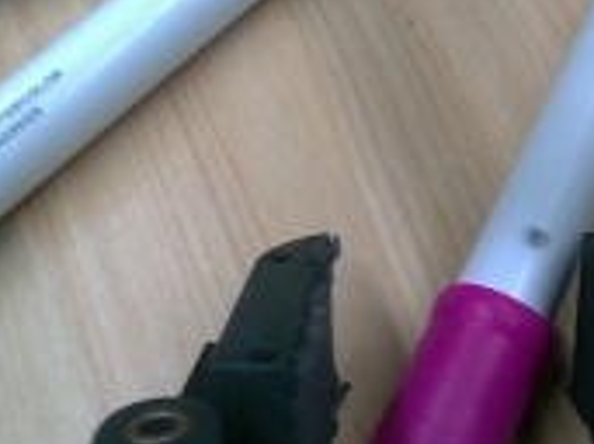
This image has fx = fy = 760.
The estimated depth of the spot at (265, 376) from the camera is 0.07 meters.
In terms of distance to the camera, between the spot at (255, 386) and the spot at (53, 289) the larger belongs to the spot at (53, 289).
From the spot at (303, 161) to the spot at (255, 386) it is 0.06 meters.
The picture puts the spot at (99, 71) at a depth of 0.12 meters.
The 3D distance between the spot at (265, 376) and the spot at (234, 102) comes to 0.07 meters.
